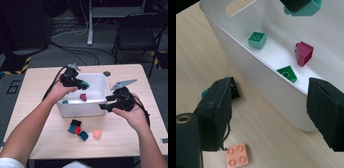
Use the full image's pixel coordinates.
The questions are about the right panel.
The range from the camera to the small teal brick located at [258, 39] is 364 millimeters.
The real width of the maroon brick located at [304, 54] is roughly 33 millimeters.
